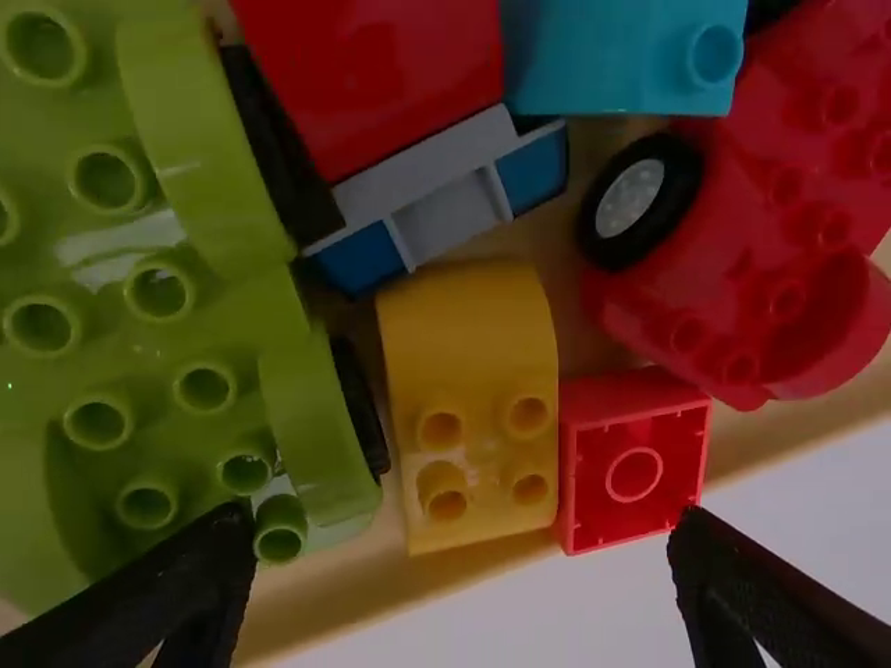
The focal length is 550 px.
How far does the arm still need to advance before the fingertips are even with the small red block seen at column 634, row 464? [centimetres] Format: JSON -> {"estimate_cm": 2.3}
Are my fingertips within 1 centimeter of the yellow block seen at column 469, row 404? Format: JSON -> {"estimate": false}
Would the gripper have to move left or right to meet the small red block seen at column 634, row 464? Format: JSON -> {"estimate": "right"}
